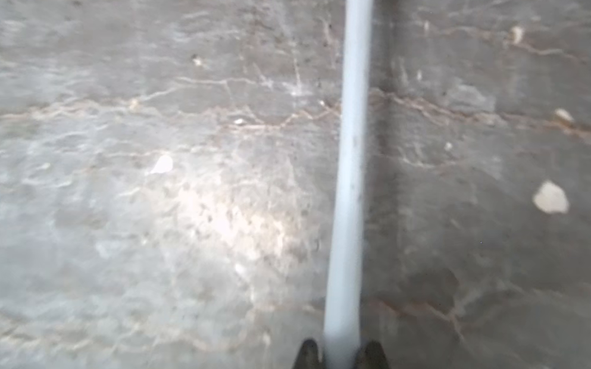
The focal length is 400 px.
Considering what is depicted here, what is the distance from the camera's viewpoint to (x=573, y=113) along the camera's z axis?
8.3 cm

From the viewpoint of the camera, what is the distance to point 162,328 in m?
0.123

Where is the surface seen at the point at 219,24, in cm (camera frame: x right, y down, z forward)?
(-1.9, -3.8, 10.0)

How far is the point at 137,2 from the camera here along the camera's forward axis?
10.4 centimetres

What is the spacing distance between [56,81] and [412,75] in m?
0.095

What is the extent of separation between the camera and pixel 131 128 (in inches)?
4.42

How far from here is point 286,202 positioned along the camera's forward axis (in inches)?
4.15

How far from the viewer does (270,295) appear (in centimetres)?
11.2

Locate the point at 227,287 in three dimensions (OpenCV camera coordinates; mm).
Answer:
(-17, 25, 115)

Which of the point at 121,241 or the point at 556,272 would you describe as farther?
the point at 121,241

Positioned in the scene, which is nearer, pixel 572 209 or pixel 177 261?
pixel 572 209

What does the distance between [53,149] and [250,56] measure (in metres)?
0.061

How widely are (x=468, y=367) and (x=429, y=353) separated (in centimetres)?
1.0

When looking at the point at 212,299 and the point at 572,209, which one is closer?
the point at 572,209

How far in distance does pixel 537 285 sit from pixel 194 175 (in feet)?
0.295

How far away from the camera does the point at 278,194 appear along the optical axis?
0.346ft

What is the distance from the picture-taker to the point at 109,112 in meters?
0.113

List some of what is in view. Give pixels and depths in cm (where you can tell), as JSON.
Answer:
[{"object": "pale-blue toothbrush", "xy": [356, 81]}, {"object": "dark floor", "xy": [45, 143], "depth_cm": 12.0}]
